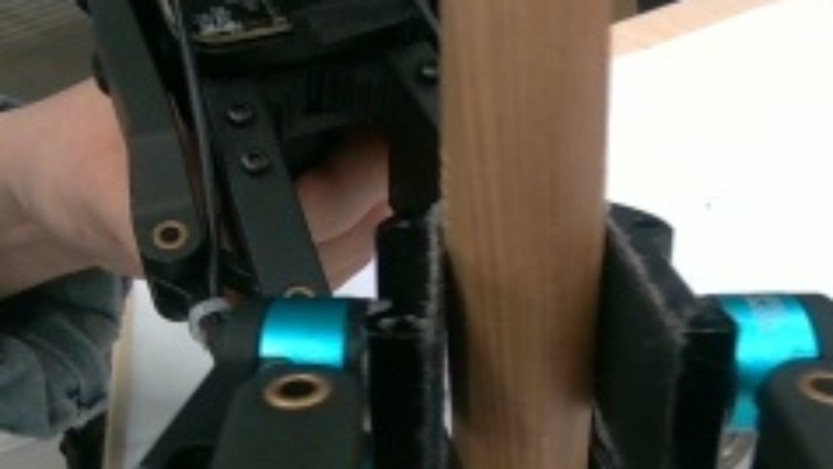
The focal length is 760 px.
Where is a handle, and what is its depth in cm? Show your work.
Location: (530, 173)
Edges: (446, 216), (603, 212)
Span in pixels = sqrt((603 - 446)^2 + (216 - 212)^2) = 157 px
Actual span ≈ 1.8 cm
Depth = focal length * actual span / span in pixels = 760 * 1.8 / 157 = 8.7 cm
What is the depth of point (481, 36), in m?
0.076
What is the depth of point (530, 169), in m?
0.080
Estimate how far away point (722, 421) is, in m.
0.075
